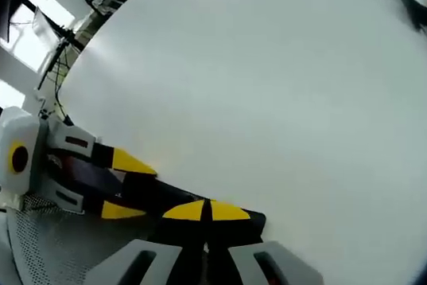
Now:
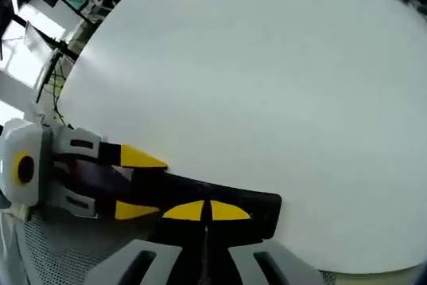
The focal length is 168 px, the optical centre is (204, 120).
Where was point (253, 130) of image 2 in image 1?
[246, 145]
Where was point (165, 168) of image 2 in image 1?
[155, 175]
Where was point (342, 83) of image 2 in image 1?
[342, 106]
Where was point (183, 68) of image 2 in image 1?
[185, 73]
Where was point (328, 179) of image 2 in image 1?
[315, 201]
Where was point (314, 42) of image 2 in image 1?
[319, 61]
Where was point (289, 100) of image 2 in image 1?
[285, 119]
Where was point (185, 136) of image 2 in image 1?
[179, 143]
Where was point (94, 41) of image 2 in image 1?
[101, 34]
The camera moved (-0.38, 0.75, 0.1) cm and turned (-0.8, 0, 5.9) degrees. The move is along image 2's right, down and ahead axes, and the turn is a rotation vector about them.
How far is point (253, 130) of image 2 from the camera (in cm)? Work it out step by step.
In image 1: (246, 145)
Lens distortion: small
With the camera's turn undone = (246, 145) rotated by (0.8, 0, -5.9) degrees = (248, 138)
Shift in y = 138 - 130 = 8 px, too small to triangulate
Depth by eye ~ 14.4 cm
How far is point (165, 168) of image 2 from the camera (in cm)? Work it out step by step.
In image 1: (155, 175)
Lens distortion: small
With the camera's turn undone = (155, 175) rotated by (0.8, 0, -5.9) degrees = (161, 177)
Shift in y = 177 - 168 = 9 px, too small to triangulate
Depth by eye ~ 16.8 cm
